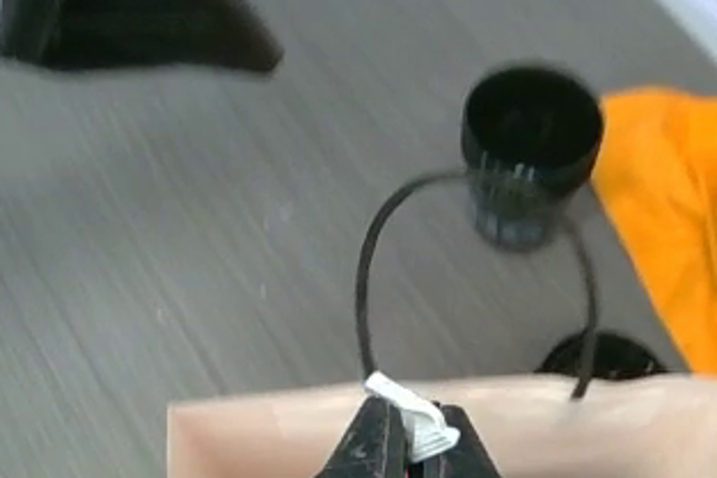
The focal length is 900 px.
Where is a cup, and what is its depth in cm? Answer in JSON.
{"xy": [532, 120], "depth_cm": 61.5}
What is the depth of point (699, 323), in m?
0.63
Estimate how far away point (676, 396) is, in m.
0.34
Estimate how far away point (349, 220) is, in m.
0.67
